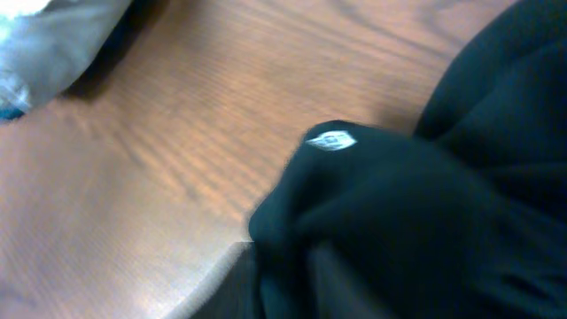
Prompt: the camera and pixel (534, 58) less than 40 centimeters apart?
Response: Yes.

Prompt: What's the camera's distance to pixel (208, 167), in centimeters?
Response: 28.0 centimeters.

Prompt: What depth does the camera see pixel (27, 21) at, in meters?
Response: 0.289 meters.

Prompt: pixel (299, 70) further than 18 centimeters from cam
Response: Yes.

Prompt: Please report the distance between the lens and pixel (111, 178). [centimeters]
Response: 31.6 centimeters.

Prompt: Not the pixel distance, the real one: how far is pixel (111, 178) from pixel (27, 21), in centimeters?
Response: 17.7 centimeters.

